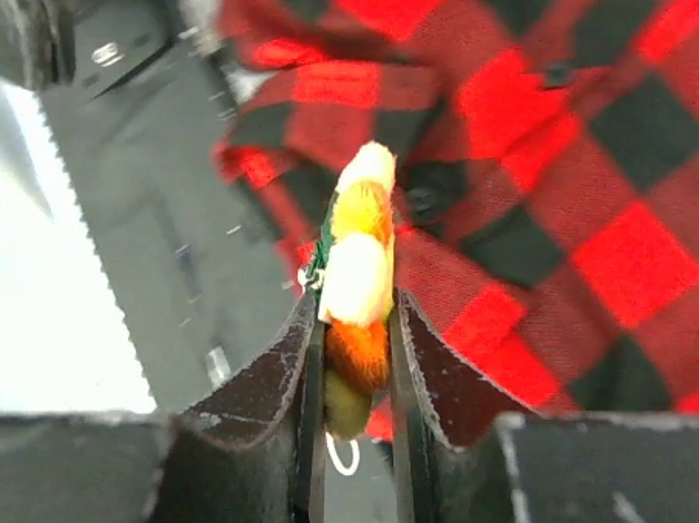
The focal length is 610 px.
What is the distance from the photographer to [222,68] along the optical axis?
1.052 ft

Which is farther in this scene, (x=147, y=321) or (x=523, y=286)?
(x=147, y=321)

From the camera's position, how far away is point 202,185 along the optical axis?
32.2 centimetres

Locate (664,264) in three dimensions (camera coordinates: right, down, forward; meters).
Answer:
(0.125, 0.001, 0.235)

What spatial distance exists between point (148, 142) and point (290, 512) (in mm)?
305

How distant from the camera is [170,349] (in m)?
0.33

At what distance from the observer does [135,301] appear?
34.2cm

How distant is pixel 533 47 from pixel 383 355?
188mm

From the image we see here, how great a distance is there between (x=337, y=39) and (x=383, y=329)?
192 mm

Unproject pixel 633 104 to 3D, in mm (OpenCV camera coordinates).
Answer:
(115, -64, 236)

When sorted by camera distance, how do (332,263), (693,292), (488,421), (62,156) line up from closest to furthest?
(488,421) → (332,263) → (693,292) → (62,156)

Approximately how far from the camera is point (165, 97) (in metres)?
0.33

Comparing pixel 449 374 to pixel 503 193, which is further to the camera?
pixel 503 193

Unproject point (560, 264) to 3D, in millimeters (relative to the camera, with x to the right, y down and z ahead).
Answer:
(86, 1, 242)

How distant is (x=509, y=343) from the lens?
0.24m

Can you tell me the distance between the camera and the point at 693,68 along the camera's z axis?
222mm

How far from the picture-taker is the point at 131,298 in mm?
342

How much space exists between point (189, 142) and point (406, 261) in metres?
0.15

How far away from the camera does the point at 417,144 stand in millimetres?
262

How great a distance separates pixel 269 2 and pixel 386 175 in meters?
0.20

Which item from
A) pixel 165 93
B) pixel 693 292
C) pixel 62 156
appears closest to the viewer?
pixel 693 292

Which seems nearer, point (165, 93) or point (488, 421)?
point (488, 421)
